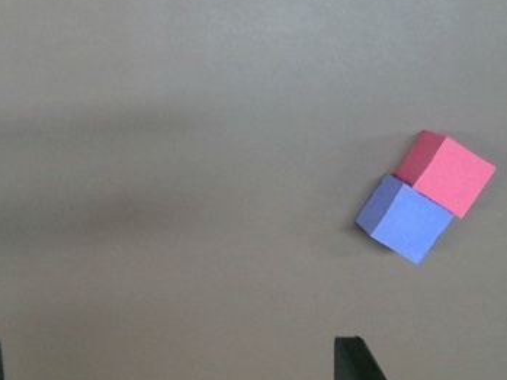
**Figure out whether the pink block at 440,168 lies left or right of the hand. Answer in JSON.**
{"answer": "right"}

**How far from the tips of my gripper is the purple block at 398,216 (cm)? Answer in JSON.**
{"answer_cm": 42.8}

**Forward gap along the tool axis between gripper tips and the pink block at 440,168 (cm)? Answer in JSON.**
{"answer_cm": 37.6}

